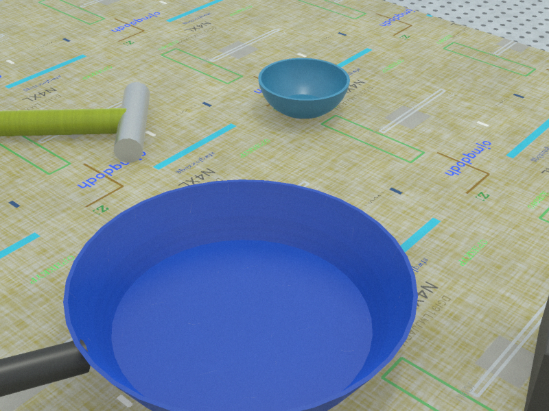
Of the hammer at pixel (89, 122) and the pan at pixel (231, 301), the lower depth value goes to the pan.
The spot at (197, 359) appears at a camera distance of 0.541 meters.
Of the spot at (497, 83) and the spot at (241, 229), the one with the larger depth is the spot at (497, 83).
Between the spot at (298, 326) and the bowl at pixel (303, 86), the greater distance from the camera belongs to the bowl at pixel (303, 86).
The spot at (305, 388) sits 0.522 meters from the camera.
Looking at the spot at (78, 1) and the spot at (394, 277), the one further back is the spot at (78, 1).
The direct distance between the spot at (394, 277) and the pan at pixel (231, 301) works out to 0.121 meters.
